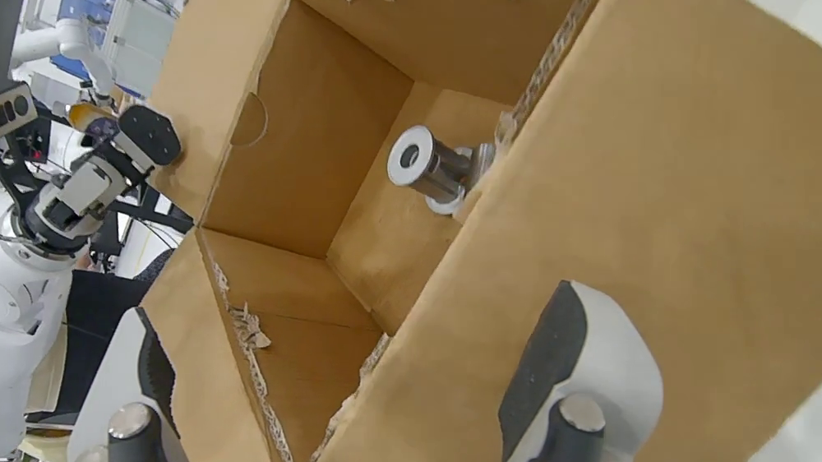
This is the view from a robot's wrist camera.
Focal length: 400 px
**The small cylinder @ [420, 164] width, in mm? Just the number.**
39

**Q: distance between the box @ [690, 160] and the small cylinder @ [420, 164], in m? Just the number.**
0.190

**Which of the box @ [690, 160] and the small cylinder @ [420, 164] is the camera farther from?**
small cylinder

